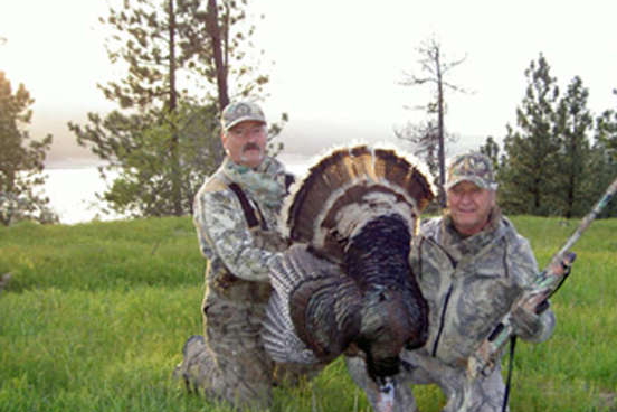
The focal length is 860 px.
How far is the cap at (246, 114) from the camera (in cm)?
338.0
